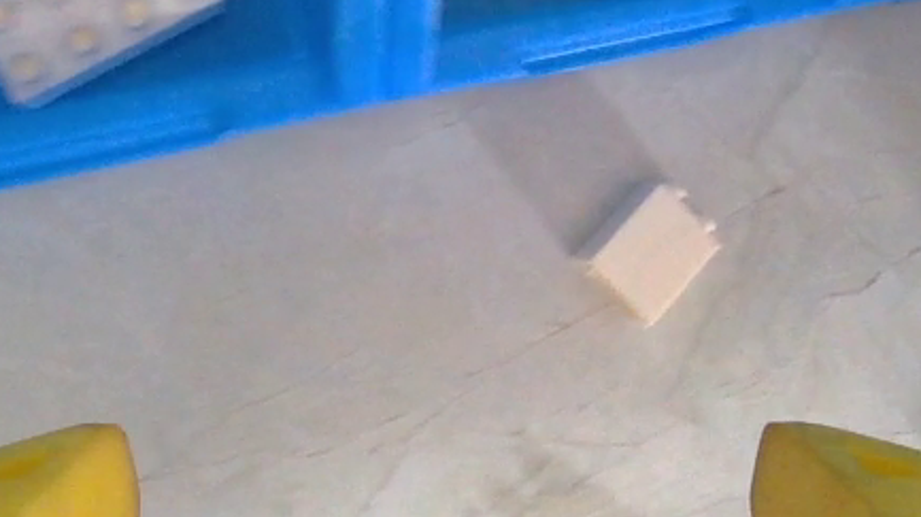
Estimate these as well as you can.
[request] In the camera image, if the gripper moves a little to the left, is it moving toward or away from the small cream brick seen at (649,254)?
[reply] Away from.
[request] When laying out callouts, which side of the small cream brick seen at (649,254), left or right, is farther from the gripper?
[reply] Right.
